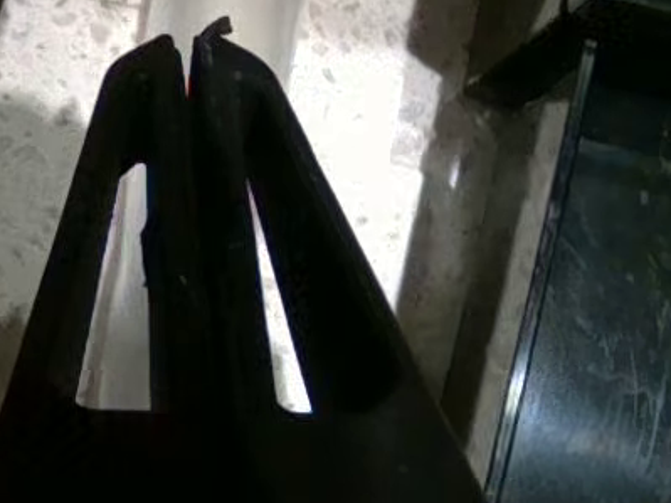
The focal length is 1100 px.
* **camera-to-surface at (439,90) distance:** 9.6 inches
* **relative depth the surface at (481,78) wrt the surface at (202,140):** 4.8 inches
* **the drawer at (666,317) camera distance:** 9.1 inches
* **line length the drawer at (666,317) to the surface at (575,352):** 0.7 inches
